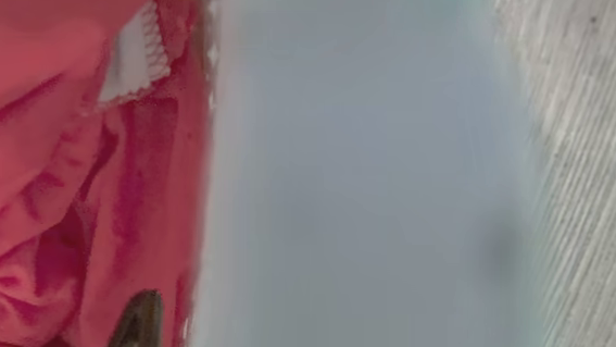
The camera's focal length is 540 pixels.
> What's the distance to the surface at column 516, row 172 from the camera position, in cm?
19.1 centimetres
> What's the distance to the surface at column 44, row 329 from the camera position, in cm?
16.2 centimetres
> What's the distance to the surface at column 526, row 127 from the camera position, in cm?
18.8 centimetres
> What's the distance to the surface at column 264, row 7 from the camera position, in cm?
17.6 centimetres
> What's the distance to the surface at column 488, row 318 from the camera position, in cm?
20.0 centimetres
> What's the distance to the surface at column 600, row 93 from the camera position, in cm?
18.7 centimetres
